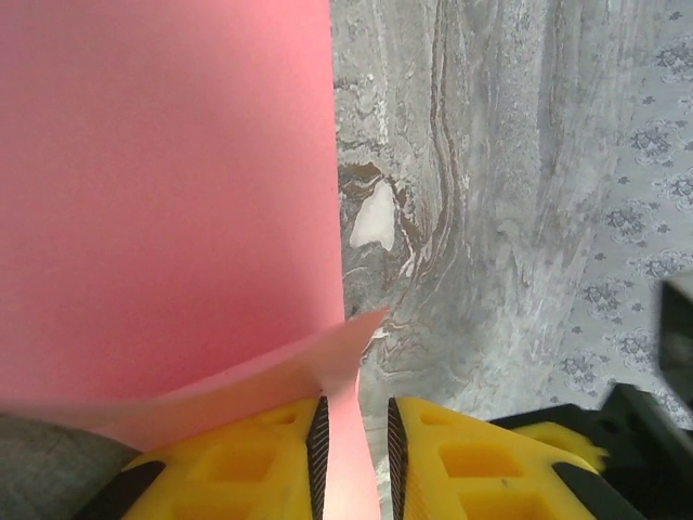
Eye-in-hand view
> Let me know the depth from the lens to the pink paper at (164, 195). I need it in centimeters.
6.2 centimeters
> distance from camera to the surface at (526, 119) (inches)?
7.5 inches
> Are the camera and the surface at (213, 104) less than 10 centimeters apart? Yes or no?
yes
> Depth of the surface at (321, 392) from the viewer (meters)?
0.107 meters
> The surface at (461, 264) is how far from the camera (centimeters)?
17.2 centimeters
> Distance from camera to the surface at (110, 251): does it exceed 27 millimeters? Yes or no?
yes
